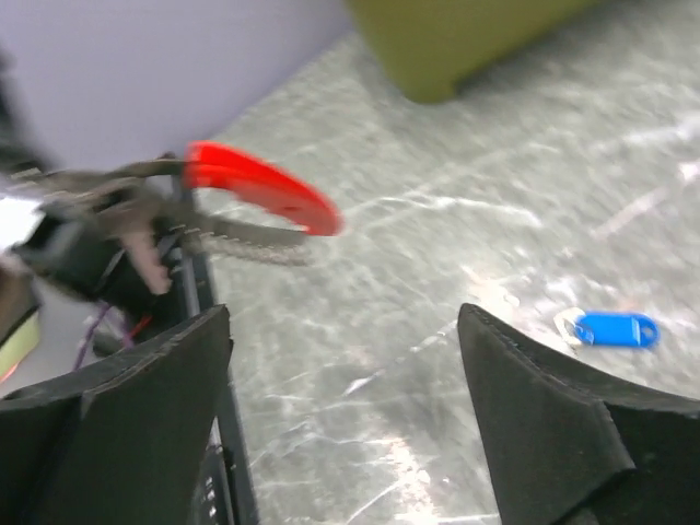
Can you measure point column 603, row 79 to point column 91, row 65? Answer in centimetres. Round it. Say it as you would aloud. -> Sixty-four centimetres.
From the camera, how far is point column 468, row 280? Answer in centimetres. Round it. Say it as you would aloud. -> Thirty-five centimetres.
point column 639, row 77 further than 20 centimetres from cam
Return a boolean. -> True
